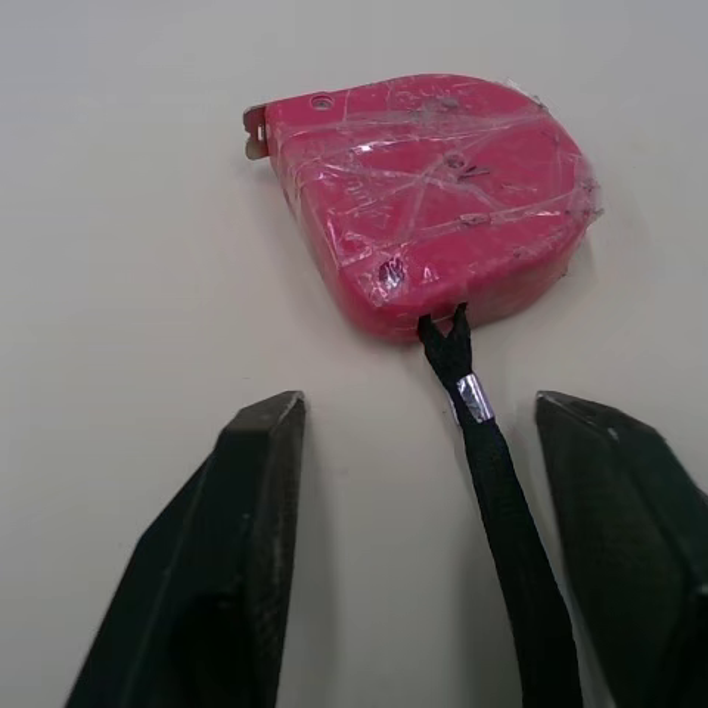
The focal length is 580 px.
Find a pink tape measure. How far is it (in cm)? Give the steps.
Position in the image: (431, 198)
Edges: (303, 232), (586, 159)
Apparent span = sqrt((586 - 303)^2 + (232 - 159)^2) = 292 px
Real span ≈ 5.7 cm
Distance from the camera = focal length * real span / apparent span = 580 * 5.7 / 292 = 11.3 cm
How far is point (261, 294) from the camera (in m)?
0.115
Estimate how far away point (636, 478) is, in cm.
7.2
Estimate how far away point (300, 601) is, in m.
0.086
